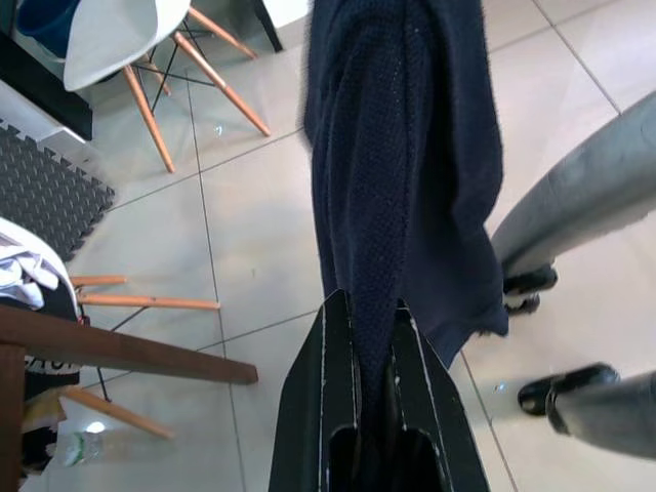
Prompt: Please compare pixel (x=411, y=119) and pixel (x=214, y=363) and say which is nearer to the camera.
[A] pixel (x=214, y=363)
[B] pixel (x=411, y=119)
Response: B

Prompt: How far is it from pixel (x=392, y=392) over to pixel (x=351, y=404)?
Response: 10 mm

Prompt: Depth-wise, pixel (x=253, y=381) or pixel (x=223, y=340): which comes first?
[A] pixel (x=223, y=340)
[B] pixel (x=253, y=381)
Response: B

Prompt: So how far away from us is pixel (x=428, y=30) in this picture?
[A] 145 mm
[B] 84 mm
Response: B

Prompt: What is the distance between the camera and pixel (x=351, y=404)?
[A] 67 mm
[B] 14 mm
[C] 24 mm
[D] 40 mm
Response: A

Prompt: Could you estimate how far pixel (x=392, y=392) is from the camera?
[A] 146 mm
[B] 73 mm
[C] 36 mm
[D] 18 mm
Response: B

